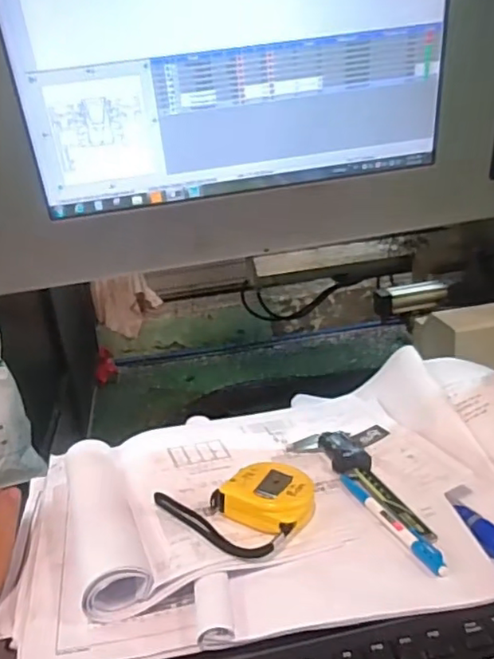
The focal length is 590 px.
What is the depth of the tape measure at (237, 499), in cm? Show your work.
Edges: (175, 519), (311, 479)
True size ≈ 11.6 cm
Apparent size = √((311 - 175)² + (519 - 479)²) = 142 px
Distance = focal length × true size / apparent size = 590 × 11.6 / 142 = 48.2 cm
